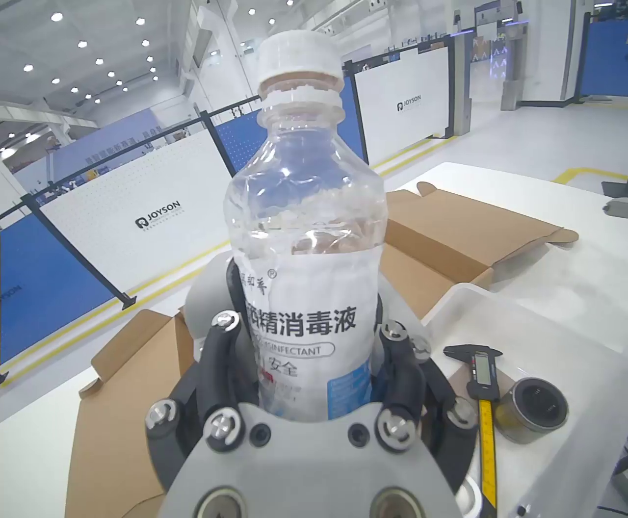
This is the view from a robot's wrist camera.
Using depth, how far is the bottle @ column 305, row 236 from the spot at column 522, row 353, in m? It's about 0.387 m.
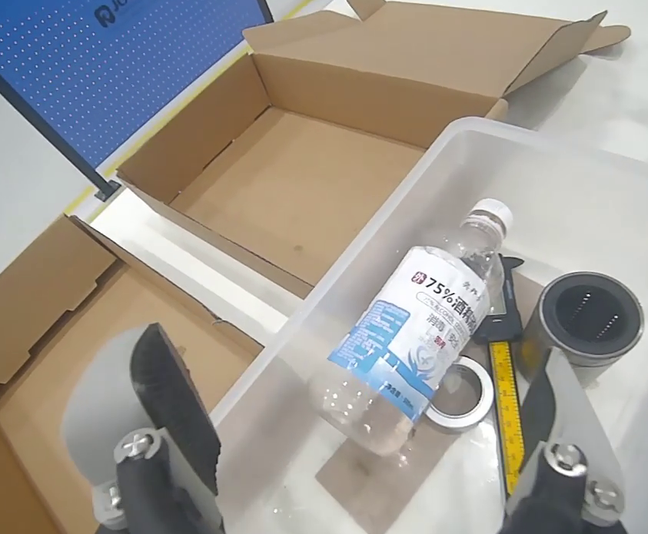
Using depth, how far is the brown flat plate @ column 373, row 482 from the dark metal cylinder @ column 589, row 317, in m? It's about 0.165 m.
